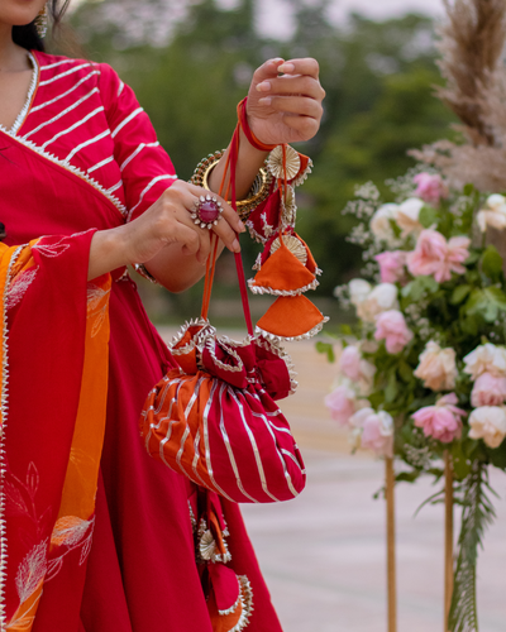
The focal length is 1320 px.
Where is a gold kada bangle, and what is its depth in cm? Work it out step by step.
Position in the image: (253, 192)
Endpoints: (196, 167), (266, 197)
Size in the image = √((266 − 196)² + (197 − 167)²) = 76 px
True size ≈ 7.0 cm
Depth = focal length × true size ÷ size in the image = 1320 × 7.0 ÷ 76 = 121.6 cm
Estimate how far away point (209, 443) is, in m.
1.086
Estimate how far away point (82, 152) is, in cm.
123.1
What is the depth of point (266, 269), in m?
1.167
